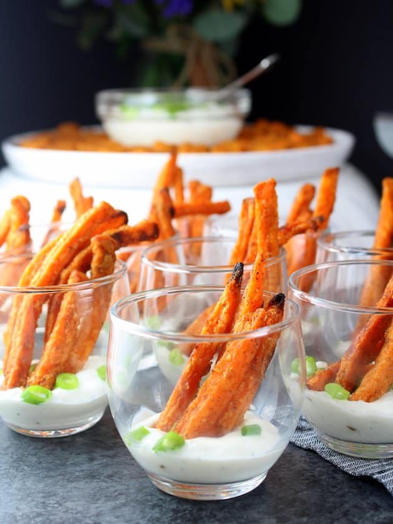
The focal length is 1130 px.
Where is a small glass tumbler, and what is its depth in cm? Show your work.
Location: (163, 368)
Edges: (123, 299), (266, 475)
Size in pixels = sqrt((266 - 123)**2 + (475 - 299)**2) = 227 px
True size ~ 8.0 cm
Distance from the camera = focal length * true size / size in pixels = 1130 * 8.0 / 227 = 39.8 cm
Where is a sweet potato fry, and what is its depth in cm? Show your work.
Location: (203, 351)
Edges: (164, 430), (241, 264)
Size in pixels = sqrt((241 - 164)**2 + (430 - 264)**2) = 183 px
True size ~ 6.5 cm
Distance from the camera = focal length * true size / size in pixels = 1130 * 6.5 / 183 = 40.1 cm
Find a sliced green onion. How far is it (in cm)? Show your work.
Location: (169, 442)
Edges: (153, 448), (183, 437)
Size in pixels = sqrt((183 - 153)**2 + (448 - 437)**2) = 32 px
True size ~ 1.1 cm
Distance from the camera = focal length * true size / size in pixels = 1130 * 1.1 / 32 = 38.8 cm
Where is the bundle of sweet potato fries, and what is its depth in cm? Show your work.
Location: (231, 357)
Edges: (192, 437), (271, 183)
Size in pixels = sqrt((271 - 192)**2 + (437 - 183)**2) = 266 px
True size ~ 9.3 cm
Distance from the camera = focal length * true size / size in pixels = 1130 * 9.3 / 266 = 39.5 cm
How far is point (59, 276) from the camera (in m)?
0.468
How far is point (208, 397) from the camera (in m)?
0.392
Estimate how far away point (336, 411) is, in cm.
42.7
